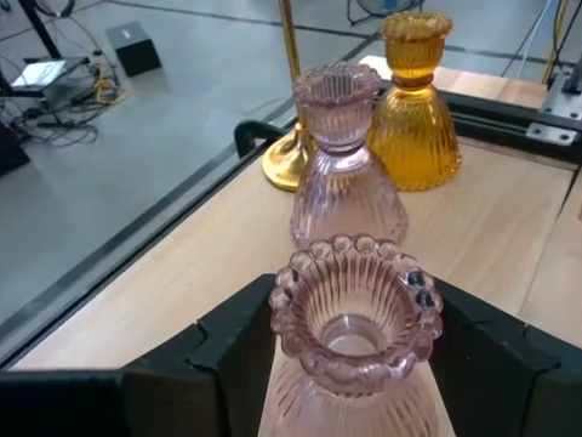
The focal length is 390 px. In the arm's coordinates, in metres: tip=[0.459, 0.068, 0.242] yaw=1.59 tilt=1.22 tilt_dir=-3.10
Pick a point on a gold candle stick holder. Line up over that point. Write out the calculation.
Gold candle stick holder: at (286, 157)
Where the gripper would land: (348, 291)
Gap right in the image ≈ -0.033 m
Gap up in the image ≈ 0.168 m
Image right, in the arm's axes = (cos(yaw), sin(yaw)) = (cos(1.59), sin(1.59)) = (-0.019, 1.000)
Image up, in the arm's axes = (-sin(yaw), cos(yaw)) = (-1.000, -0.019)
Move = gap right × image right + gap up × image up = -0.033 × (-0.019, 1.000) + 0.168 × (-1.000, -0.019) = (-0.167, -0.036) m
New position = tip + move = (0.459, 0.068) + (-0.167, -0.036) = (0.292, 0.032) m
Distance to move = √((-0.167)² + (-0.036)²) = 0.171 m
Lined up before the move (within 0.02 m)? 0.171 ≥ 0.02, so no
